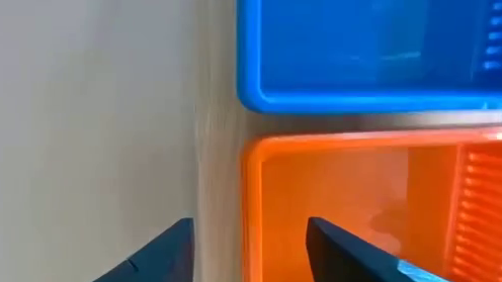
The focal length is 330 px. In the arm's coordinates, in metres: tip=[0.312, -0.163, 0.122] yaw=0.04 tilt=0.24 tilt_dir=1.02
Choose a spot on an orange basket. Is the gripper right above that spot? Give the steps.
Orange basket: at (439, 193)
Spot straight below the gripper: (218, 179)
Offset right in the image ~ 0.165 m
Offset up in the image ~ -0.011 m
Image right, in the arm's axes = (cos(yaw), sin(yaw)) = (cos(0.04), sin(0.04)) = (0.999, 0.040)
Image up, in the arm's axes = (-sin(yaw), cos(yaw)) = (-0.040, 0.999)
Move = offset right * image right + offset up * image up = 0.165 * (0.999, 0.040) + (-0.011) * (-0.040, 0.999) = (0.165, -0.004) m
Goal = tip + move = (0.312, -0.163) + (0.165, -0.004) = (0.477, -0.167) m
Distance to move = sqrt(0.165**2 + (-0.004)**2) = 0.165 m
Lined up (within 0.02 m)? 0.165 >= 0.02, so no
